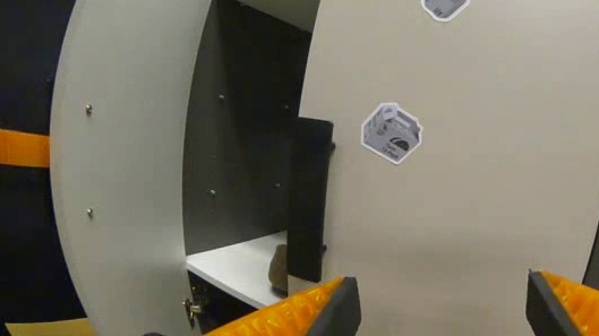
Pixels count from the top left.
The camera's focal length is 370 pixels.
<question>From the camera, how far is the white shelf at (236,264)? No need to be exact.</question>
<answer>548 millimeters</answer>
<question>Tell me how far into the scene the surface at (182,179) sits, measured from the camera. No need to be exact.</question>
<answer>516 millimeters</answer>
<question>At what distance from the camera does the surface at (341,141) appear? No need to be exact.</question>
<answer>301 millimeters</answer>
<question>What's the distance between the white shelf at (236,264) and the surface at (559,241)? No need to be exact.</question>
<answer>459 millimeters</answer>
